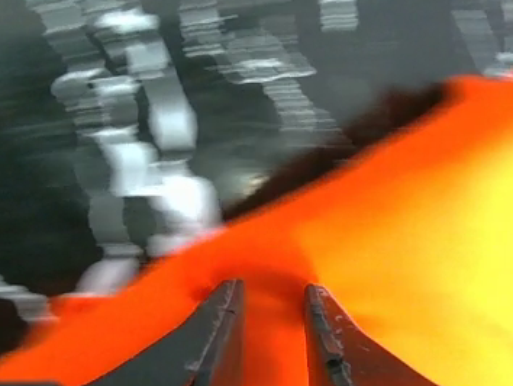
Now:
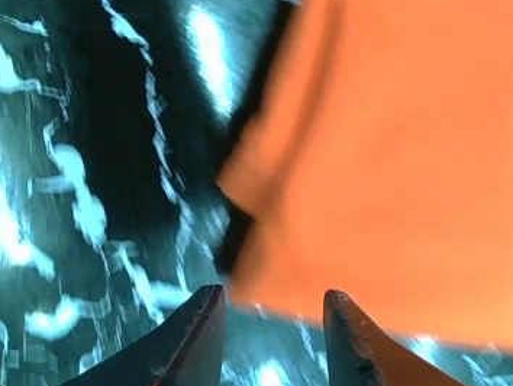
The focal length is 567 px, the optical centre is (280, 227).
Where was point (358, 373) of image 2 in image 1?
on the gripper
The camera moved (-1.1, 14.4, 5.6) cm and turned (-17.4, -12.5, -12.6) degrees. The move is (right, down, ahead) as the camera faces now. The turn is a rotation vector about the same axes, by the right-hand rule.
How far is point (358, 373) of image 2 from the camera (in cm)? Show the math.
Match in image 1: it moves with the camera, so can't triangulate
Depth by eye ≈ 9.7 cm
